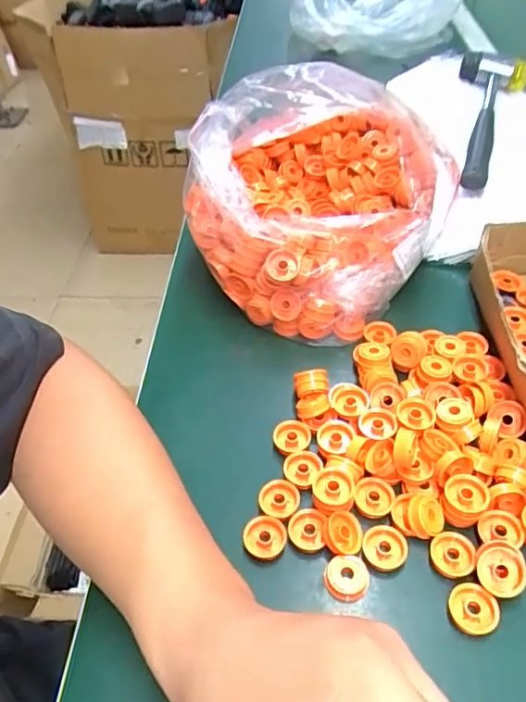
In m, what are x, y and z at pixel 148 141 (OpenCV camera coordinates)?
(-0.337, -0.617, 1.594)

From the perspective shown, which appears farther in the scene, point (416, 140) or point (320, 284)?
point (416, 140)

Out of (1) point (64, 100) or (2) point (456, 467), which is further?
(1) point (64, 100)

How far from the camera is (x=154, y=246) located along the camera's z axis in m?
1.80

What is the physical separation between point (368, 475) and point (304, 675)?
17.2cm

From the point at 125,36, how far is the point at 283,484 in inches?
57.20

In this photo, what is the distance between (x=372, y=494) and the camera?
346 mm

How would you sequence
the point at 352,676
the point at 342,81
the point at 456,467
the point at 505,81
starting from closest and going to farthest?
the point at 352,676
the point at 456,467
the point at 342,81
the point at 505,81

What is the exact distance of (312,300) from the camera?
0.43m

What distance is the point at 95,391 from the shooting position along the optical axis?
356 millimetres

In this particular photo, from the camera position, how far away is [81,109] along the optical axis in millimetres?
1643

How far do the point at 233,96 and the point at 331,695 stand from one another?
1.303 feet

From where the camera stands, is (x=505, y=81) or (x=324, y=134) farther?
(x=505, y=81)

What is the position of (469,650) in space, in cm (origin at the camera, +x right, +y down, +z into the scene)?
(11.6, 16.8, 30.4)

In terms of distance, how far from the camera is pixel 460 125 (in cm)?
70.5

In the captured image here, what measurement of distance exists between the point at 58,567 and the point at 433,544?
809 mm

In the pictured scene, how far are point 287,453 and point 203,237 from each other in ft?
0.64

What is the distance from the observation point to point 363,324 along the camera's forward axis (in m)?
0.45

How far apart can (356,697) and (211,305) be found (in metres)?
0.35

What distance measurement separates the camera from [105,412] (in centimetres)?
34.7

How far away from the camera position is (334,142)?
21.21 inches

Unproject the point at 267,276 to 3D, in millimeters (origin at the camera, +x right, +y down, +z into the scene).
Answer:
(3, -60, 433)

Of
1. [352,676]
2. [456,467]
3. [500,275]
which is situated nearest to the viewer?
[352,676]
